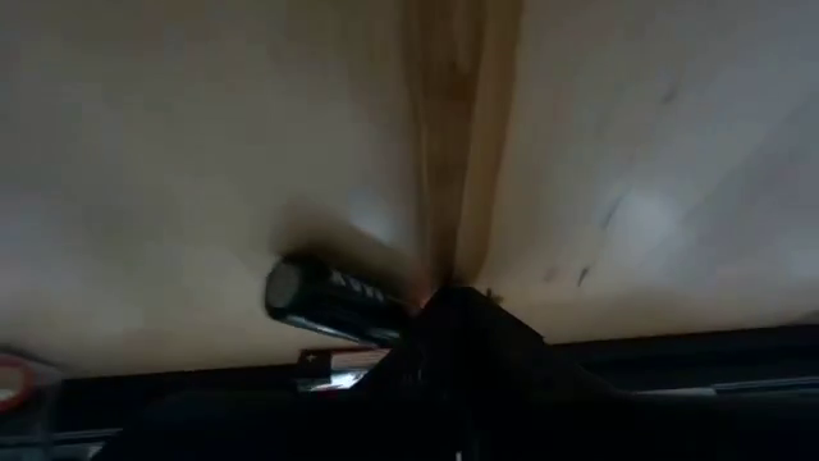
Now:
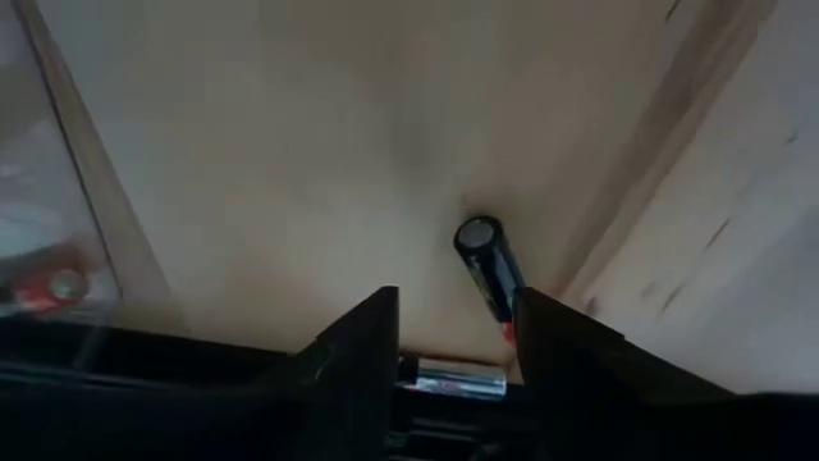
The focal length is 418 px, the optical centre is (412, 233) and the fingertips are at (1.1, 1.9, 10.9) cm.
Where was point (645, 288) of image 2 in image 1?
[546, 274]
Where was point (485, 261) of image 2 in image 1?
[308, 313]
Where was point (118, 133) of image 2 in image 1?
out of view
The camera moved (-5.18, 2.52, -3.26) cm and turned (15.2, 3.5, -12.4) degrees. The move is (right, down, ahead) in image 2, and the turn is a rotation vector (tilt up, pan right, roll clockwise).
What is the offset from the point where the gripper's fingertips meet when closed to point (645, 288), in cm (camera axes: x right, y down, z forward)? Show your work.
Match in image 1: (546, 274)
Lens distortion: small
Without the rotation = (546, 274) rotated by (-15.2, -3.5, 12.4) degrees = (502, 417)
Disparity in x = 502 - 645 = -143 px
Pixels from centre = 502 - 412 = 90 px
Depth = (focal length · move right - pixels from centre · move ahead) / disparity = (418 · (-5.18) - 90 · (-3.26)) / (-143) = (-2165.24 - (-293.4)) / (-143) = -1871.84 / (-143) = 13.1 cm
Right of the camera = (x - centre x) · depth / focal length = (645 - 412) · 13.1 / 418 = 7.3 cm
Down from the camera = (y - centre y) · depth / focal length = (288 - 233) · 13.1 / 418 = 1.7 cm
Offset = (right, down, depth) - fingertips = (7.3, 1.7, 13.1) - (1.1, 1.9, 10.9) = (6.2, -0.2, 2.2) cm
Between the fingers? no
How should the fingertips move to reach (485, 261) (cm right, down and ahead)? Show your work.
Match in image 1: (308, 313)
Lens distortion: small
Without the rotation = (308, 313) rotated by (-15.2, -3.5, 12.4) degrees = (241, 408)
Disparity in x = 241 - 485 = -244 px
Pixels from centre = 241 - 412 = -171 px
Depth = (focal length · move right - pixels from centre · move ahead) / disparity = (418 · (-5.18) - (-171) · (-3.26)) / (-244) = (-2165.24 - 557.46) / (-244) = -2722.7 / (-244) = 11.2 cm
Right of the camera = (x - centre x) · depth / focal length = (485 - 412) · 11.2 / 418 = 2.0 cm
Down from the camera = (y - centre y) · depth / focal length = (261 - 233) · 11.2 / 418 = 0.8 cm
Offset = (right, down, depth) - fingertips = (2.0, 0.8, 11.2) - (1.1, 1.9, 10.9) = (0.9, -1.1, 0.3) cm
Between the fingers? maybe
